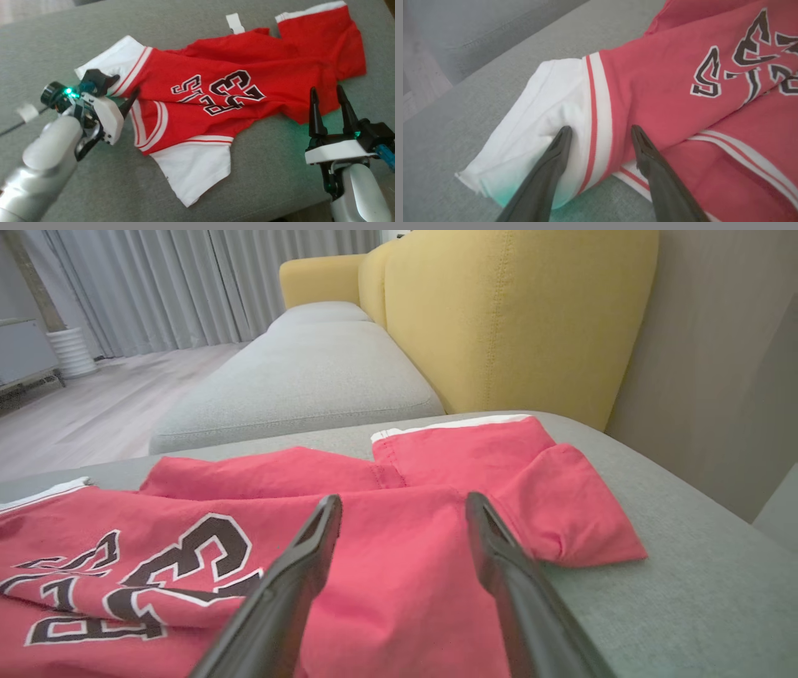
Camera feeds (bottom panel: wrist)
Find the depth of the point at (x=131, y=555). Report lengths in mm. I'd estimate 202 millimetres.
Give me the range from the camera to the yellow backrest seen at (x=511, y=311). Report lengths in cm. Approximately 47.8 centimetres.
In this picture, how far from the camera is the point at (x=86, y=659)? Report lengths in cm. I'd say 12.9 centimetres.
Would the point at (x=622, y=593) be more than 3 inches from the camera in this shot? Yes
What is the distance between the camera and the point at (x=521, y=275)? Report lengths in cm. The depth is 45.1 centimetres.
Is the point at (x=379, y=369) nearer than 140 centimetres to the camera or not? Yes
